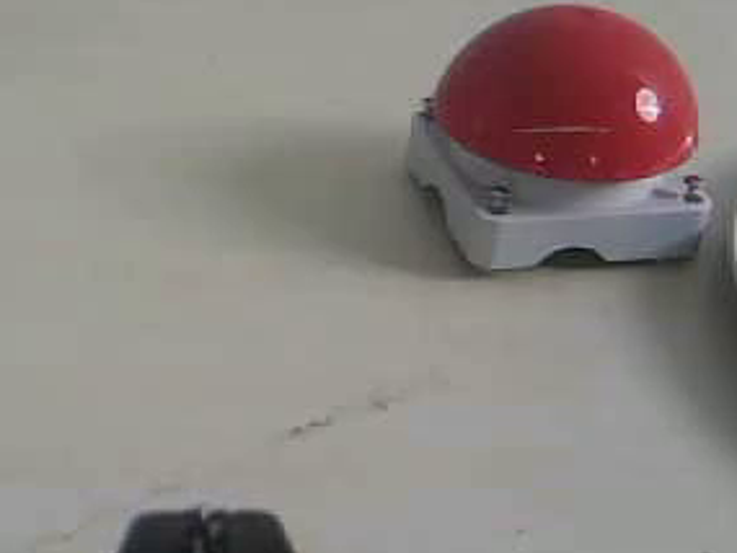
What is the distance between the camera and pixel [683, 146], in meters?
0.459 m.
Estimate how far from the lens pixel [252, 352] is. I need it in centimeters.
42.0 cm.
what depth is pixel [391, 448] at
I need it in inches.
15.3 in.
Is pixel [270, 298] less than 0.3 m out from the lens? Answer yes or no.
No.
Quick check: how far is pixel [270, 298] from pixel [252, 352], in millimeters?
30 mm.
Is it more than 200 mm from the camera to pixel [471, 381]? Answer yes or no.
Yes.
